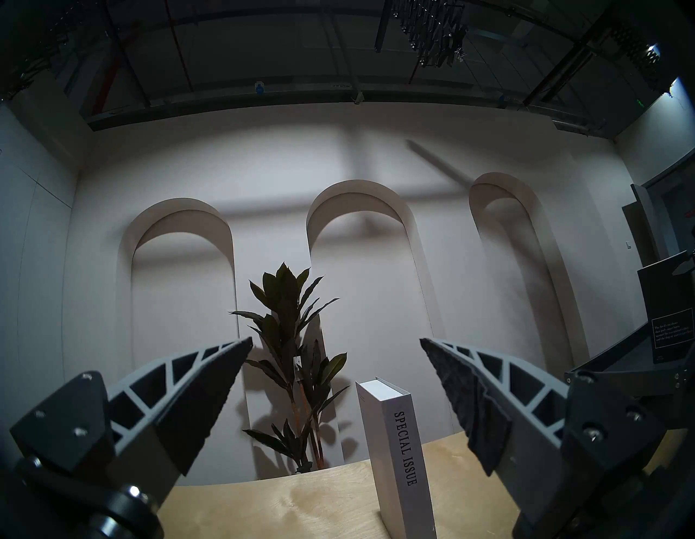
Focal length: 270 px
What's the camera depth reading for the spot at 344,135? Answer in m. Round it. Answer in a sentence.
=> The spot at 344,135 sits 2.1 m from the camera.
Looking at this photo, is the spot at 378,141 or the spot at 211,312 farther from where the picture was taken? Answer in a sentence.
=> As for the spot at 378,141 and the spot at 211,312, the farther away is the spot at 378,141.
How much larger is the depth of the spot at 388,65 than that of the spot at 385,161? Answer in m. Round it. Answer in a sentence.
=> Along the optical axis, the spot at 388,65 lies beyond the spot at 385,161 by 1.6 m.
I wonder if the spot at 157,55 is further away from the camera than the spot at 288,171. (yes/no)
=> Yes.
